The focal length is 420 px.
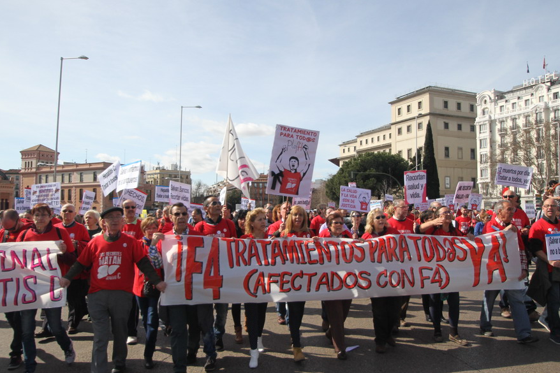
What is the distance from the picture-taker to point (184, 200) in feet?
42.0

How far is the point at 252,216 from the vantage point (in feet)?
18.2

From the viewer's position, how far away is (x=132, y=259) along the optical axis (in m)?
4.60

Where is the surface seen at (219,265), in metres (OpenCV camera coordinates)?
(-0.73, 0.95, 5.04)

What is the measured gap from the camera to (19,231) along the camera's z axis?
6.13 metres

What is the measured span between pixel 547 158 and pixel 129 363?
48771 millimetres

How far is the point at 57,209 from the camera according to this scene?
13.5 meters

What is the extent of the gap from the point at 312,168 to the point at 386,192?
5250 cm

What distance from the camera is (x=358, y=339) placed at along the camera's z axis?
5.77 meters

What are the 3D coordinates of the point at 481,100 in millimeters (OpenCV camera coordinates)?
(36962, -15790, 77168)

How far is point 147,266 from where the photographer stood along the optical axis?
15.2 ft

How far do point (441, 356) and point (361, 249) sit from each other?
1568mm

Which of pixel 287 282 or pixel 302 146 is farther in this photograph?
pixel 302 146

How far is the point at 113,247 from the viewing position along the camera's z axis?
4.52 m

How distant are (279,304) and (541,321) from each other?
12.9ft

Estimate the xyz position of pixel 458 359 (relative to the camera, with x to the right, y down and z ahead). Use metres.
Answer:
(2.11, 2.04, 4.92)

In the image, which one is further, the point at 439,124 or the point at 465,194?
the point at 439,124

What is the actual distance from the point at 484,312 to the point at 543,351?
90 cm

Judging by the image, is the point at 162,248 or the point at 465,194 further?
the point at 465,194

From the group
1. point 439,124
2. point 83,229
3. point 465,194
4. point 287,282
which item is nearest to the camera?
point 287,282

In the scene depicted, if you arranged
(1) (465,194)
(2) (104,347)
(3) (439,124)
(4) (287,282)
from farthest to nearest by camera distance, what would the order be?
(3) (439,124), (1) (465,194), (4) (287,282), (2) (104,347)

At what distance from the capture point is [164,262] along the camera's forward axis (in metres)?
4.89

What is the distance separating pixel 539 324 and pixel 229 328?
4.73 m
